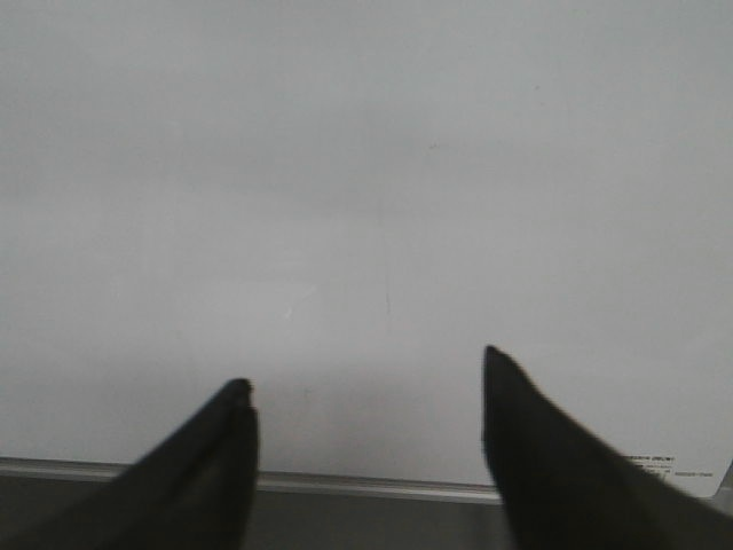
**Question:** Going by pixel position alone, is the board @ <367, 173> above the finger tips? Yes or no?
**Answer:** yes

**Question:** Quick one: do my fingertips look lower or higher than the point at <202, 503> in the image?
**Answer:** higher

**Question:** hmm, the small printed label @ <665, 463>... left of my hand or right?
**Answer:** right

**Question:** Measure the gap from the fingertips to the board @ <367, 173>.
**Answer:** ~19.0 cm

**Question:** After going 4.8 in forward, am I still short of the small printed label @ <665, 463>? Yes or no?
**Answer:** yes

